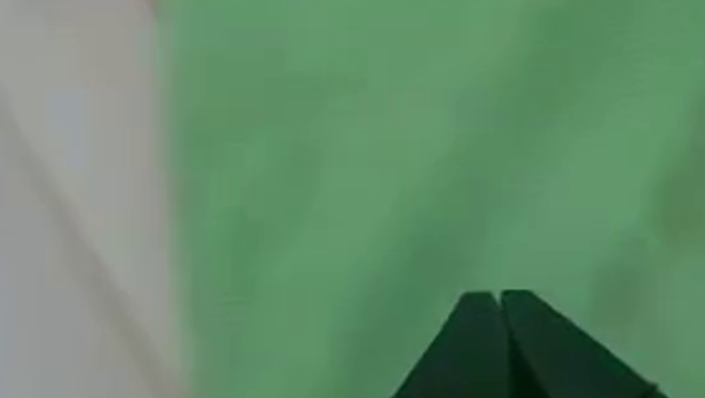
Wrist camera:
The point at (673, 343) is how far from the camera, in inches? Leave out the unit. 5.7
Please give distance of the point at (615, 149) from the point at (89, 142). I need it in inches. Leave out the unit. 4.8
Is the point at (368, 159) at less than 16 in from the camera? yep
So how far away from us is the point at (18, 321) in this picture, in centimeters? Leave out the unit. 19.7
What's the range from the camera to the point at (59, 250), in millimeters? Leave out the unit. 197
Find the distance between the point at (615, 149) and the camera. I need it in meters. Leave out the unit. 0.155
